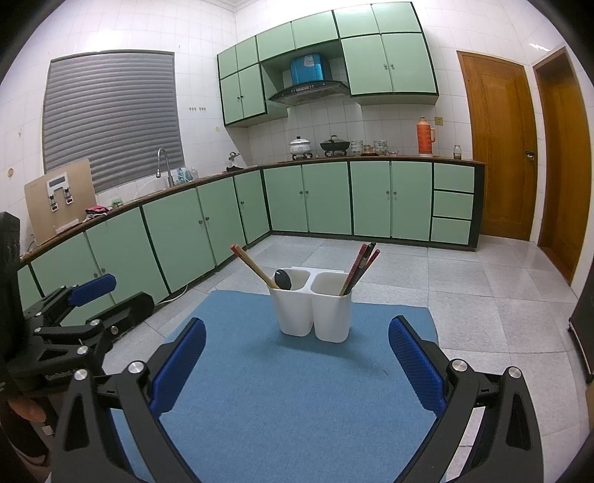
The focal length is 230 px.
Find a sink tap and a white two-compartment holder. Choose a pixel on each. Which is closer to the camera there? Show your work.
Sink tap: at (170, 178), depth ≈ 176.2 cm
White two-compartment holder: at (312, 301), depth ≈ 38.4 cm
Depths: 38.4 < 176.2
Closer to the camera: white two-compartment holder
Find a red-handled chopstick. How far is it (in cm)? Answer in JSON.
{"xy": [364, 247], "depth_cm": 29.1}
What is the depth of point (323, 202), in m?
2.148
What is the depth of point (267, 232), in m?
2.534
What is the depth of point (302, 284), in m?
0.442
